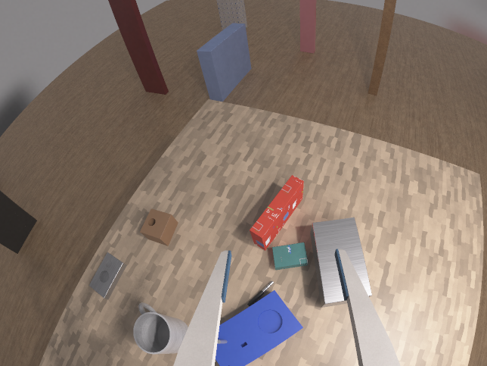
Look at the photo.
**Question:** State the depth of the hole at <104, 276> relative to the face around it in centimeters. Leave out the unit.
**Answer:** 1.0

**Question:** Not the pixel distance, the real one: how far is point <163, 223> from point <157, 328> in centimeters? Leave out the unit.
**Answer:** 23.3

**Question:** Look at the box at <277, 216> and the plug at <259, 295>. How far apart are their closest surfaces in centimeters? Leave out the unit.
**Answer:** 6.9

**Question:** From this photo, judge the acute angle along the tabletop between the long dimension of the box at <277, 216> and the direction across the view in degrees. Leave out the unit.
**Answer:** 52

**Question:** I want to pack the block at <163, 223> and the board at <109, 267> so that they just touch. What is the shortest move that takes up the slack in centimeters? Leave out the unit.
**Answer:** 8.5

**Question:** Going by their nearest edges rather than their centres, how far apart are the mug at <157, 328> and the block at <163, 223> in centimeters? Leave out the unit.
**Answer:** 14.5

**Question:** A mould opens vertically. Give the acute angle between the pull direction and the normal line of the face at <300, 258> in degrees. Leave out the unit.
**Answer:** 0

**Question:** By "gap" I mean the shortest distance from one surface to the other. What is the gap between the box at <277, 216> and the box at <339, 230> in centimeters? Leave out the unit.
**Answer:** 6.0

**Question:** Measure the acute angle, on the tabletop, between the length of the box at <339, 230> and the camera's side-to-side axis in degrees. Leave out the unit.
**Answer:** 89

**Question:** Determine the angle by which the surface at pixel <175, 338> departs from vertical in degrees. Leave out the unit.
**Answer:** 0

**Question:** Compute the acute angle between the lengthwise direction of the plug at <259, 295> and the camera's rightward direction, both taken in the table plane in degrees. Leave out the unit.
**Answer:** 42

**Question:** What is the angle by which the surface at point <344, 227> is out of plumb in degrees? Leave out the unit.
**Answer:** 90

